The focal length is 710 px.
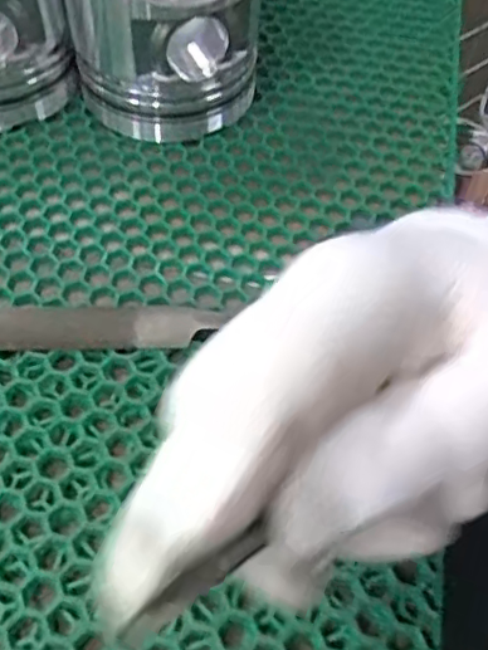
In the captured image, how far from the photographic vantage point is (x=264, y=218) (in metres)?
0.326

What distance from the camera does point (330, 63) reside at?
39.7 cm

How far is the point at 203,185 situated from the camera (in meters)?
0.337

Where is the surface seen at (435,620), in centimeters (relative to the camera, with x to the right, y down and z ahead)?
(6.2, 9.5, 22.9)

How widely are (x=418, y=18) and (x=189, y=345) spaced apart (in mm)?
275

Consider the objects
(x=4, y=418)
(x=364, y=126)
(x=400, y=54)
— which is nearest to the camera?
(x=4, y=418)

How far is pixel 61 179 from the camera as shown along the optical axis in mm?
332

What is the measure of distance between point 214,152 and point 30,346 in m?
0.138

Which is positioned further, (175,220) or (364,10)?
(364,10)

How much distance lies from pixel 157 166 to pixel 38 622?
209mm

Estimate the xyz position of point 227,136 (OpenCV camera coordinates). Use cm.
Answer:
(-0.9, -9.5, 35.7)

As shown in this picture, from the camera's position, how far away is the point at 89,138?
13.74 inches

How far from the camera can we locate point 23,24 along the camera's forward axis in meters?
0.312

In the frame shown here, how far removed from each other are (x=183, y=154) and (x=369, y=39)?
14.4 cm

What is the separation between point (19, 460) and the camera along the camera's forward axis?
0.821 ft

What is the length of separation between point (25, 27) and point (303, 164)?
14.2cm

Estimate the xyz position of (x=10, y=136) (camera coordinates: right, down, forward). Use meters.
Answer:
(-0.115, -0.093, 0.349)

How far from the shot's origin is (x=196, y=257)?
1.019 feet

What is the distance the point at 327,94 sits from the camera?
1.248 ft

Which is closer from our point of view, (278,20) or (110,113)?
(110,113)

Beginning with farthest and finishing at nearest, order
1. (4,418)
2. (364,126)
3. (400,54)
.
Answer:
(400,54) > (364,126) > (4,418)

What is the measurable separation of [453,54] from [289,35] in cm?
9.8
